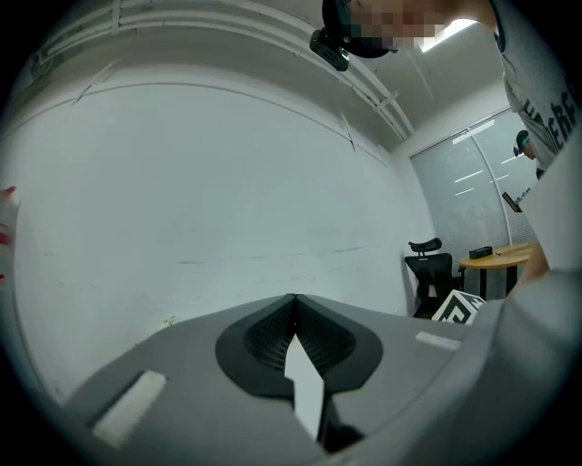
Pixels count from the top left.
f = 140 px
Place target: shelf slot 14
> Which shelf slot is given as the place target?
Slot 14
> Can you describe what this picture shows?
A wide-angle view past a black gripper over a grey surface shows a large white wall, with a person wearing a head-mounted device leaning in at the upper right and a chair and round table in the background.
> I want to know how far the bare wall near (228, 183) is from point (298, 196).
roughly 0.345 metres
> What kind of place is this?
An indoor room, like an office or lab
